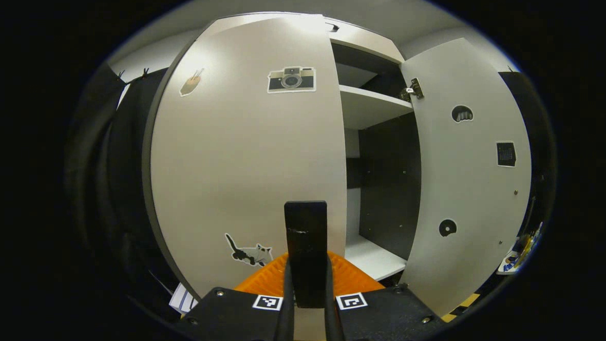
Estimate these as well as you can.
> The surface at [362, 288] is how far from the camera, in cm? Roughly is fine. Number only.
7
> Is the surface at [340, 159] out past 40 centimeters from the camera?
No.
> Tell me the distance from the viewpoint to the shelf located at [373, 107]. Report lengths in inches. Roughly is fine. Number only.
13
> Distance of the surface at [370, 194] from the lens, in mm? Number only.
509
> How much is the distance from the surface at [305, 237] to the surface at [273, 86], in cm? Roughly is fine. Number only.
18
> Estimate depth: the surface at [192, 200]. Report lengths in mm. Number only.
157
